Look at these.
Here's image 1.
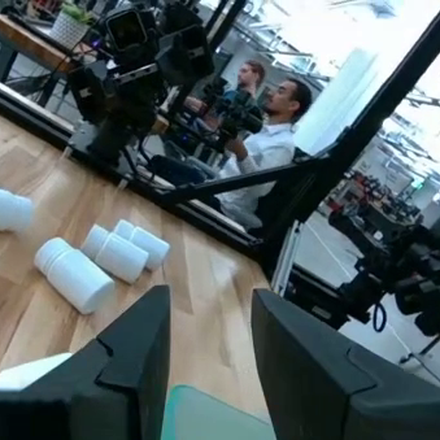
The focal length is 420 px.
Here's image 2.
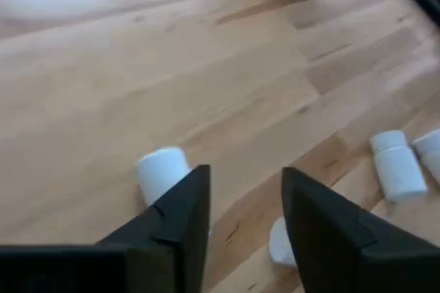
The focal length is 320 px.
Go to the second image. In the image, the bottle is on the right.
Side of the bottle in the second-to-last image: left.
